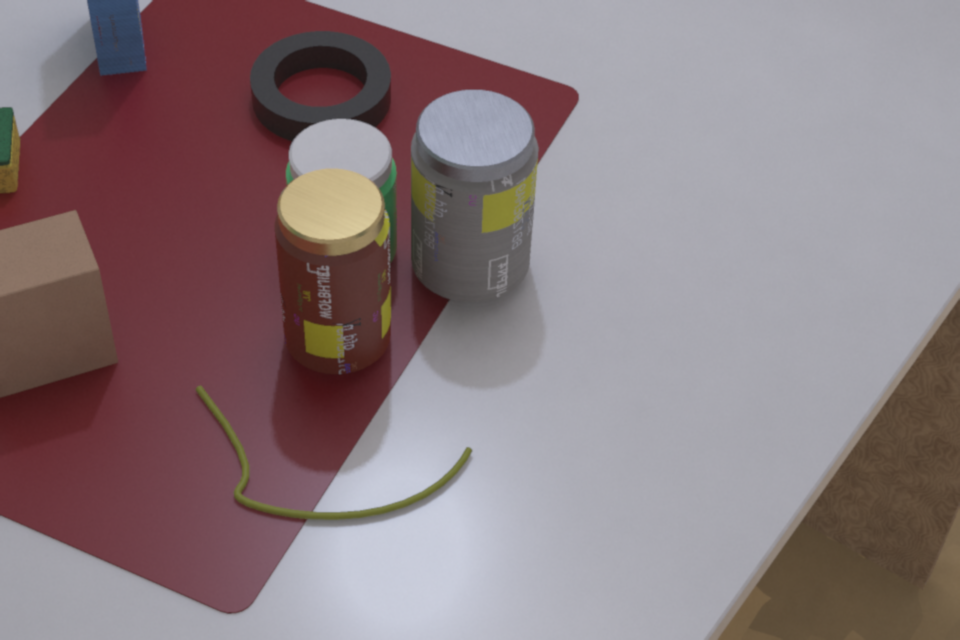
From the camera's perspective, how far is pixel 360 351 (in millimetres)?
1165

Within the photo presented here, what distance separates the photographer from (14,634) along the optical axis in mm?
1040

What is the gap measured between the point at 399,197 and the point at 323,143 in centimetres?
12.4

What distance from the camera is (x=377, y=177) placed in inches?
46.23

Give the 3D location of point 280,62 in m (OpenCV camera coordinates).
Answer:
(-0.164, -0.211, 1.370)

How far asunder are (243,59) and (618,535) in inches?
21.82

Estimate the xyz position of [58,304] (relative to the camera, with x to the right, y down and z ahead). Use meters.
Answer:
(-0.282, -0.010, 1.119)

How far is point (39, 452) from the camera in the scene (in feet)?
3.710

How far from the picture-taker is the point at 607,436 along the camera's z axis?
1157 millimetres

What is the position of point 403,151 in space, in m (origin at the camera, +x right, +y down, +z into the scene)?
(-0.061, -0.135, 1.338)

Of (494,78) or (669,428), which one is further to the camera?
(494,78)

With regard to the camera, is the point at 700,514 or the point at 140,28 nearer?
the point at 700,514

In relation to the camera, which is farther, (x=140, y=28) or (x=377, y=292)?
(x=140, y=28)

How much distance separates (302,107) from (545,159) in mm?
198

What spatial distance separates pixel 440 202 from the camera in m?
1.157

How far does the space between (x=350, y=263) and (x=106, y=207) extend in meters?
0.283

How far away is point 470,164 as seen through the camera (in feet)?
3.710

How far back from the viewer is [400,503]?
1106mm

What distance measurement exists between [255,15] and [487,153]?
396mm

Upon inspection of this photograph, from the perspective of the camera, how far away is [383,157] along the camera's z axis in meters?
1.185

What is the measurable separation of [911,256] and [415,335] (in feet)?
1.274
